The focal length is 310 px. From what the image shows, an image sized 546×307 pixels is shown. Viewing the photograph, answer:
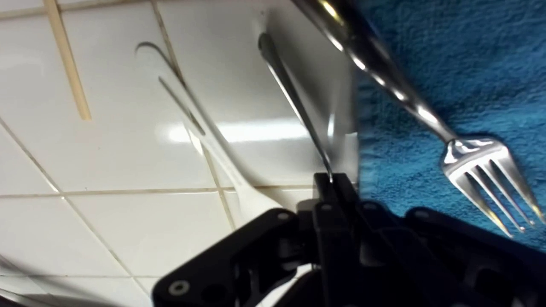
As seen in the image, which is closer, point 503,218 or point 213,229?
point 503,218

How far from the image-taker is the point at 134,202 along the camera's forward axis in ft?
0.69

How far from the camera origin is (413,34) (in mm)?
120

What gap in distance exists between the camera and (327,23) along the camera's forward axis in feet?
0.39

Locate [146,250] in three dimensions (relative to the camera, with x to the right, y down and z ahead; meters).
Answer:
(-0.104, 0.076, 0.253)

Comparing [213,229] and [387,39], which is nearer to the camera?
[387,39]

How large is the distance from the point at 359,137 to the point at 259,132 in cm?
5.1

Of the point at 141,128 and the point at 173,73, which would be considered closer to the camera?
the point at 173,73

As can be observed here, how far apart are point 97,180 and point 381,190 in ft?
0.57

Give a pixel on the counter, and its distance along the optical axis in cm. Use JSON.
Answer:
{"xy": [128, 164], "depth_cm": 18.7}

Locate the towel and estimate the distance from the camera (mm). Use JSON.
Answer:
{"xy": [469, 80], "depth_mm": 131}

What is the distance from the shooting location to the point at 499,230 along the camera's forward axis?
0.623 ft

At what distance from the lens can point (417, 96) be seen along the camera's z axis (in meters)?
0.13

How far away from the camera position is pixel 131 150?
179mm

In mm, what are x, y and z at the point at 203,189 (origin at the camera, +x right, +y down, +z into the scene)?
(-46, 21, 197)

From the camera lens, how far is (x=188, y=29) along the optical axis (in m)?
0.13

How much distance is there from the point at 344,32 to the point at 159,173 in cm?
13.3

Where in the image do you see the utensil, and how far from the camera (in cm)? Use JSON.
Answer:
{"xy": [291, 91], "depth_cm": 14.2}

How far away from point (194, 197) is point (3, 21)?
126 mm

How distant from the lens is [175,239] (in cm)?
23.9
